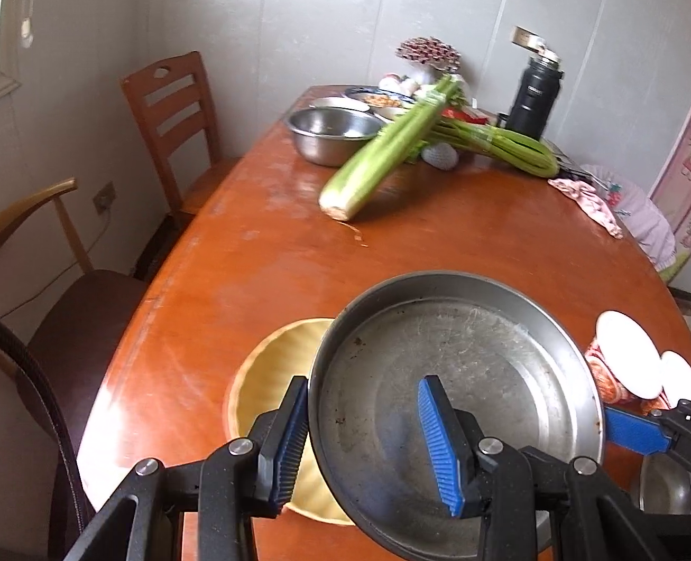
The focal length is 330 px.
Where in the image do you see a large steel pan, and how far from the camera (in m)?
(478,374), 0.145 m

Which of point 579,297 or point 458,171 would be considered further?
point 458,171

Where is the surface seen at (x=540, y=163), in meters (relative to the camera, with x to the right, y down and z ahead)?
(0.418, -0.264, 0.584)

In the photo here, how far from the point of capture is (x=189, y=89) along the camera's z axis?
2.911 feet

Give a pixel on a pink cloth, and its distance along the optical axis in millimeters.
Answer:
(588, 200), 540 millimeters

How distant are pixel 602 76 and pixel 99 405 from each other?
5.423 feet

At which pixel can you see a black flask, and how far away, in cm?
[535,95], 57.2 cm

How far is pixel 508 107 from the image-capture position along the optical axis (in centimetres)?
98.8

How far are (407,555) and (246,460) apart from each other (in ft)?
0.24

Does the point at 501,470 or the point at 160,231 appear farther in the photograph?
the point at 160,231

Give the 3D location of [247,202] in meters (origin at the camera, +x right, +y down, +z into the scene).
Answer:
(-0.132, -0.106, 0.416)

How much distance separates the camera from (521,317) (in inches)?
6.05

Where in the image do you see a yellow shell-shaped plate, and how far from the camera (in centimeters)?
(271,381), 22.4 centimeters

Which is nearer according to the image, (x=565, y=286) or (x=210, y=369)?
(x=210, y=369)

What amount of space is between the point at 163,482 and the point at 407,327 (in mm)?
126

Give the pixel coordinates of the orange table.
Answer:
[451,232]

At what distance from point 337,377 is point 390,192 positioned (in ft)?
1.24

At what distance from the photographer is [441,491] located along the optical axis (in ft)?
0.24

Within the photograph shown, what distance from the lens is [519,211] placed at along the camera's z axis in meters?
0.49

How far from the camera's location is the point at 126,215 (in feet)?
3.39

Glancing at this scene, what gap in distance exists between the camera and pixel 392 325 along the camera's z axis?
156 millimetres

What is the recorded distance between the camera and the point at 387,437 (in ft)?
0.41

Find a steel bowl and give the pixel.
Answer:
(333, 131)
